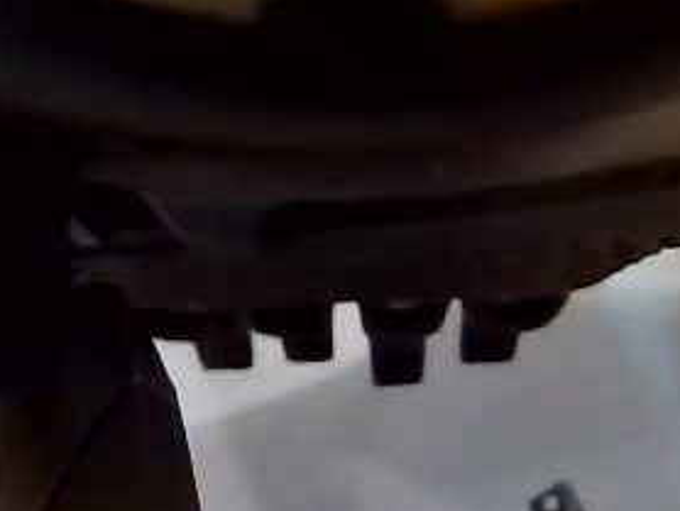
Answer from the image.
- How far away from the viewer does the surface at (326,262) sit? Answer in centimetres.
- 7.1 cm
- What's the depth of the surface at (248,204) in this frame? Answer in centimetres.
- 6.2 cm
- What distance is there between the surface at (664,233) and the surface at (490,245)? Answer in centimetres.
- 1.6 cm
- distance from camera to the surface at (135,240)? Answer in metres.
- 0.065 m
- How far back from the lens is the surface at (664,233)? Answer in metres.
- 0.072 m
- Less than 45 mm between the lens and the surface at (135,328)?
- No
